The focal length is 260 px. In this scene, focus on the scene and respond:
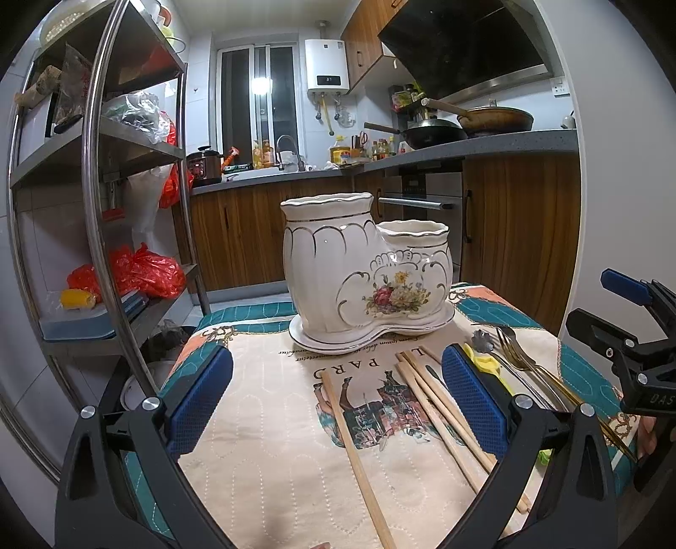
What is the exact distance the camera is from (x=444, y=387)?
0.19m

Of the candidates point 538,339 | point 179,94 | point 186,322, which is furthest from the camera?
point 186,322

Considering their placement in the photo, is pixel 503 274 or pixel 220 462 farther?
pixel 503 274

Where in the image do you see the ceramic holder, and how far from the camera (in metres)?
[363, 275], 0.214 metres

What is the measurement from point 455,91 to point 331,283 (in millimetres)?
1498

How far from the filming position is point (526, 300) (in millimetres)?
479

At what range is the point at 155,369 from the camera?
613 millimetres

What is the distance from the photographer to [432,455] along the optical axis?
0.432 feet

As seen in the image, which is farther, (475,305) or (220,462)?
(475,305)

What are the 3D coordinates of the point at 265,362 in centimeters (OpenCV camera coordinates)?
(-6.9, 8.6, 24.5)

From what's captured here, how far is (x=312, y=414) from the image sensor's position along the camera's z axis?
180mm

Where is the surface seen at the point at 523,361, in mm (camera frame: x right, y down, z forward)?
(185, 83, 196)

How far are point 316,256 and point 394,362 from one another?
124mm

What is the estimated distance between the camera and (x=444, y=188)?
0.73 m

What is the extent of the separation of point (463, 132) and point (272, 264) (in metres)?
1.36

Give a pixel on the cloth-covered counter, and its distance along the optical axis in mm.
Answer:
[262, 444], 151 mm

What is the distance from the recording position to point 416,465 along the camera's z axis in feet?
0.41

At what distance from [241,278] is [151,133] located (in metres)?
1.25

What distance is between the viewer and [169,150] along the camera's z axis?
1.988 feet
